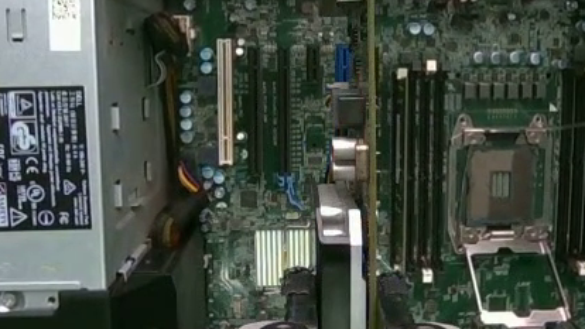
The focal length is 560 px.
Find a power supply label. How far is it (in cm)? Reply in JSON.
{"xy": [27, 130], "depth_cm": 24.2}
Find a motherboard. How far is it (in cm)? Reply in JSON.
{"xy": [492, 69], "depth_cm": 39.8}
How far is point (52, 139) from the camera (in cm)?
24.4
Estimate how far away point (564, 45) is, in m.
0.399
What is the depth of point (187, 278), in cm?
32.6
